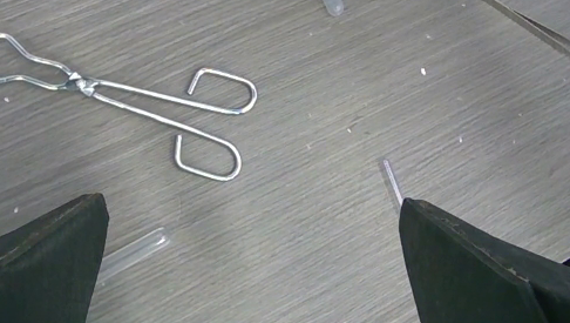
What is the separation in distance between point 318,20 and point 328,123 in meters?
0.080

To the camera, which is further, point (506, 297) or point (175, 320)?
point (175, 320)

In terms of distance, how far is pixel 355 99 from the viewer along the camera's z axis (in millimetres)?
389

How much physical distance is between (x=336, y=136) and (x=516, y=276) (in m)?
0.297

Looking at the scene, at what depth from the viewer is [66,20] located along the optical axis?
13.24 inches

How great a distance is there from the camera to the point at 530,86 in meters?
0.431

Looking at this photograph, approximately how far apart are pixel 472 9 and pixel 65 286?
1.311 feet

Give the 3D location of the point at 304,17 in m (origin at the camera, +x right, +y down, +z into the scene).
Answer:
(0.014, -0.110, 0.382)

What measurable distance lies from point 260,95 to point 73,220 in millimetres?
259

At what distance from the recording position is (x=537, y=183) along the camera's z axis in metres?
0.426

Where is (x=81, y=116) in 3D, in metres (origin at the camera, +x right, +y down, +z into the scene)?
(-0.138, -0.030, 0.335)

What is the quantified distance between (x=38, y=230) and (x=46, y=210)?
0.796 feet

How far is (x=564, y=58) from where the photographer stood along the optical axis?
0.443 metres

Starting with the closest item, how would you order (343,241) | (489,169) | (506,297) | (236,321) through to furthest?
(506,297) → (236,321) → (343,241) → (489,169)

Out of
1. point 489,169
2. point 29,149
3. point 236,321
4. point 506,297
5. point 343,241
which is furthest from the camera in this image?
point 489,169

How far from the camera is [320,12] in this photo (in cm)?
38.6

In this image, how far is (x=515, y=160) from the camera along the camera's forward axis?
42.3 centimetres

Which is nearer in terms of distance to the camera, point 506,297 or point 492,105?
point 506,297

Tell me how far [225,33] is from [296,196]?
0.425 feet

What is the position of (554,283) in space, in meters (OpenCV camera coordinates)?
(0.043, 0.020, 0.084)

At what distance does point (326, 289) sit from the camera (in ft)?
1.223

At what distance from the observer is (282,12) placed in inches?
14.88

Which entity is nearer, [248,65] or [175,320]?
[175,320]
